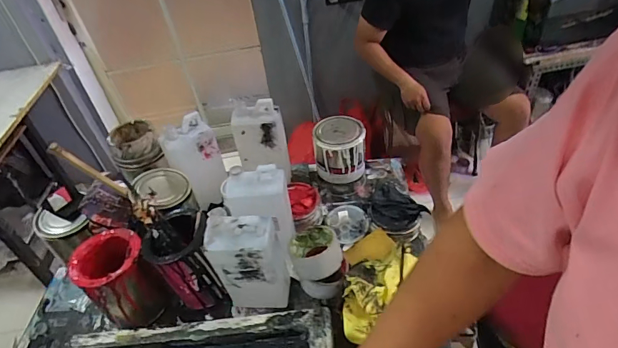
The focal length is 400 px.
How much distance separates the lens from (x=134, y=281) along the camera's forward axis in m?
0.638

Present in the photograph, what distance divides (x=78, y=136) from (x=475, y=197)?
225.1 cm

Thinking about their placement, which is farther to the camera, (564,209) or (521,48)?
(521,48)

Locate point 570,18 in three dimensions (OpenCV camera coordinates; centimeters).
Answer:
(121.4, -72.0, 186.0)

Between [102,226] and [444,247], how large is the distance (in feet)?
1.926

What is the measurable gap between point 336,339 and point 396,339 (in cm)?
28.0

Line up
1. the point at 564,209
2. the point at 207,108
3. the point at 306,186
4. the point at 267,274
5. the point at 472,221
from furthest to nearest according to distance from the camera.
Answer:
the point at 207,108, the point at 306,186, the point at 267,274, the point at 472,221, the point at 564,209

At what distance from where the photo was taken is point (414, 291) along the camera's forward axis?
1.324 ft

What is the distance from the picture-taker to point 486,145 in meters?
2.125

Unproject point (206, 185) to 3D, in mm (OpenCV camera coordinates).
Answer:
(-215, 24, 838)

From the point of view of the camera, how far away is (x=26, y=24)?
6.299 ft

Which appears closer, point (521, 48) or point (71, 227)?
point (71, 227)

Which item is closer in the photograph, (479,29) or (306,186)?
(306,186)

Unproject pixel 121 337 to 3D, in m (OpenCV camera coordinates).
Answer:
(-0.302, 0.263, 0.643)

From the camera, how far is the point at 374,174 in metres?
0.946

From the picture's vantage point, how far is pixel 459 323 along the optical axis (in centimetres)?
40.7

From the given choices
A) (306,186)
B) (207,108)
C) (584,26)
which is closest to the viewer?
(306,186)

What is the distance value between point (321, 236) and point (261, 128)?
247 mm

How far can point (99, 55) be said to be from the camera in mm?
2254

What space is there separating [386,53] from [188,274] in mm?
1390

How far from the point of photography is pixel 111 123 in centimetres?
230.1

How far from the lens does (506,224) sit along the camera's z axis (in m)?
0.358

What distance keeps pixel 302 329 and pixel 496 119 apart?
1.656 meters
